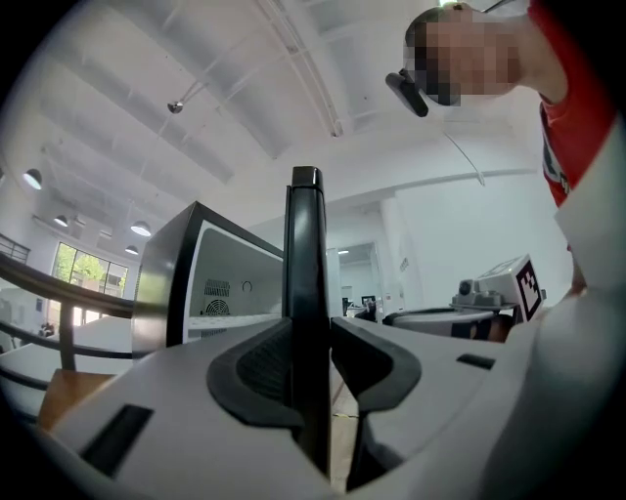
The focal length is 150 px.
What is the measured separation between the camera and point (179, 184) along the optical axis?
293.7 centimetres

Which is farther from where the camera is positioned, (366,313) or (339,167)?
(366,313)

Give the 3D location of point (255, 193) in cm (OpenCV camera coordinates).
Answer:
(-99.2, -97.2, 244.4)

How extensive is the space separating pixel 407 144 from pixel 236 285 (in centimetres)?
236.5

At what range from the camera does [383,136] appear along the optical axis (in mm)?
1684

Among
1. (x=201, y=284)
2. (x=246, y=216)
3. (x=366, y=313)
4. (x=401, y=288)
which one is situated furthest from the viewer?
(x=366, y=313)

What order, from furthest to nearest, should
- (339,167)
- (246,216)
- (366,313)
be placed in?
(366,313) > (246,216) > (339,167)

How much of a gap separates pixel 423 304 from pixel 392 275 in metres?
2.01

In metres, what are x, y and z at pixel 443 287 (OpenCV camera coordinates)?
(1.156, 0.345, 1.019)

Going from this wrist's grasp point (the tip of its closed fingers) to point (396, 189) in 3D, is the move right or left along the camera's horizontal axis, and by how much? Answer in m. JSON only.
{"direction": "right", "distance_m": 0.936}

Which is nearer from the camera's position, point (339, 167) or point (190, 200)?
point (339, 167)

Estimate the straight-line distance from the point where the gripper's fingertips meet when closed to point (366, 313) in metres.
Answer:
5.81

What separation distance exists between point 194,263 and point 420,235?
5.277ft

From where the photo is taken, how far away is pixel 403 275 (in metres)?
1.85

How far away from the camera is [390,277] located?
2.94m

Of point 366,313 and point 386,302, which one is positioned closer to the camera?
point 386,302

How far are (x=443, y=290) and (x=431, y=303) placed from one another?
0.516 feet

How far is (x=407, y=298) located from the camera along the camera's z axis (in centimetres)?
172.7

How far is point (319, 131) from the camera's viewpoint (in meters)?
2.15

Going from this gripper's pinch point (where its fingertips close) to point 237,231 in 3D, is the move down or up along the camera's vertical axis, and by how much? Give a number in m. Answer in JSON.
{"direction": "up", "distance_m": 0.085}

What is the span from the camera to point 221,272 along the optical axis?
0.41 m

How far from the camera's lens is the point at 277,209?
80.77 inches

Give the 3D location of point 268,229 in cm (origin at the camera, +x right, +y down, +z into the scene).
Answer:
(-70.2, -30.0, 233.5)

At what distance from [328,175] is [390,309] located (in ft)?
7.15

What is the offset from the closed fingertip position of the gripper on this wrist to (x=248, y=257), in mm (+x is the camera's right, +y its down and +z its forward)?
(-159, -32, 231)

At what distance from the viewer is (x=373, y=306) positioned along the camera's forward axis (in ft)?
16.42

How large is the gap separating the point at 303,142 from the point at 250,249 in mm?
2831
